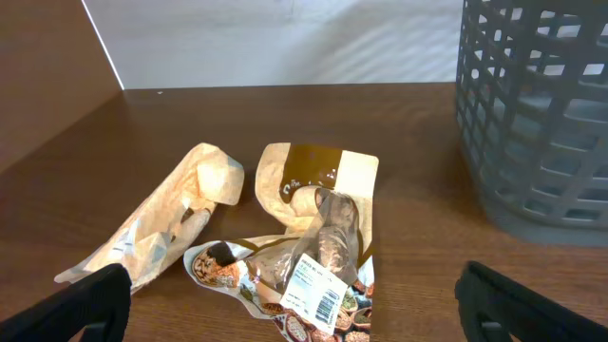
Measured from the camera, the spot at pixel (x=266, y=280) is 21 centimetres away.
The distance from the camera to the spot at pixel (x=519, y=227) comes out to 28 centimetres.
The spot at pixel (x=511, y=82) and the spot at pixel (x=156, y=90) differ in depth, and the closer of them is the spot at pixel (x=511, y=82).
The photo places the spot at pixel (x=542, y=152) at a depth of 22 centimetres.
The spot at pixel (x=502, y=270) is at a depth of 26 centimetres.
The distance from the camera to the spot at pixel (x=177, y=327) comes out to 25 centimetres.
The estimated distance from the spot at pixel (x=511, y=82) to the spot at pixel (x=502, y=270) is 16 centimetres.
